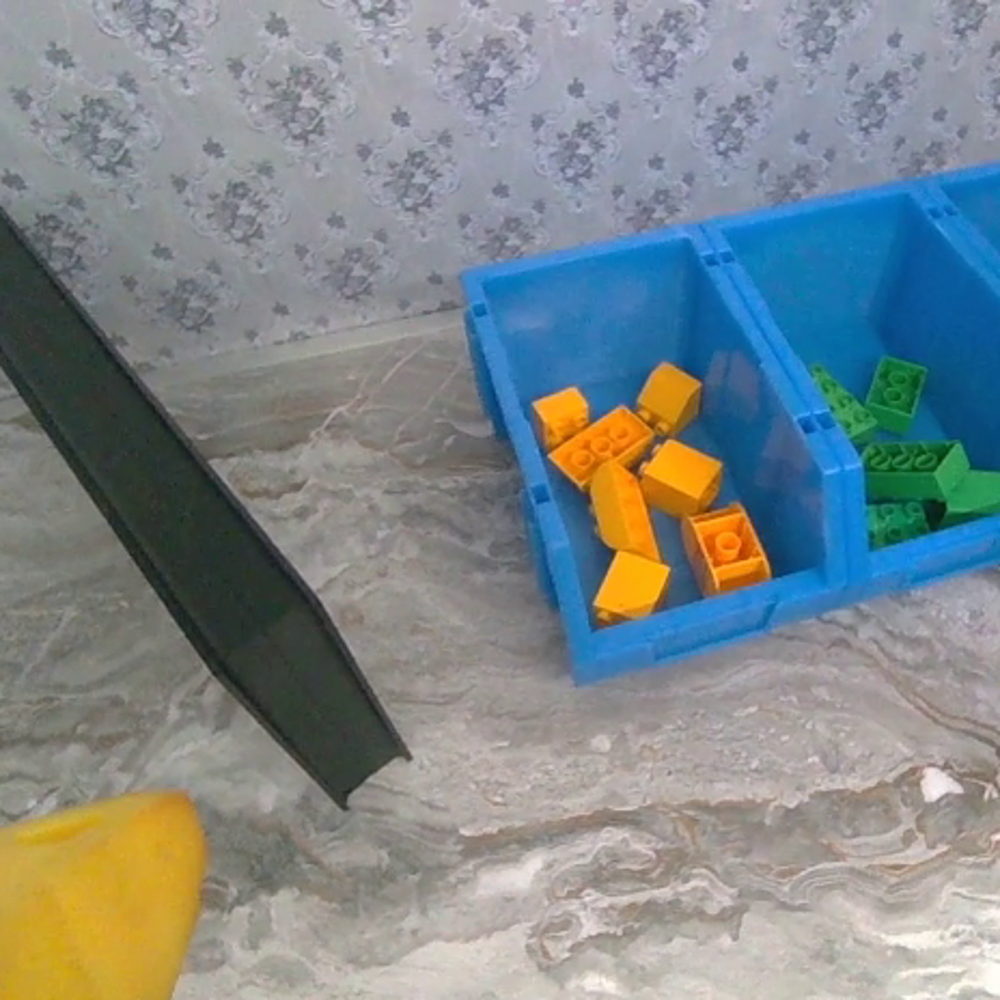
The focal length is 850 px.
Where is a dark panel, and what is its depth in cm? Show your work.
Pixel: (147, 496)
Edges: (109, 522), (199, 455)
Size in the image = √((199 − 109)² + (522 − 455)²) = 112 px
Real size ≈ 4.2 cm
Distance = focal length × real size / size in the image = 850 × 4.2 / 112 = 31.9 cm
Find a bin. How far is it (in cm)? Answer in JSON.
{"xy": [656, 636], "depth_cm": 43.5}
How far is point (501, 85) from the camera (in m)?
0.538
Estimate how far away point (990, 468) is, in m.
0.530
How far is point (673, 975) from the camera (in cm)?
39.6
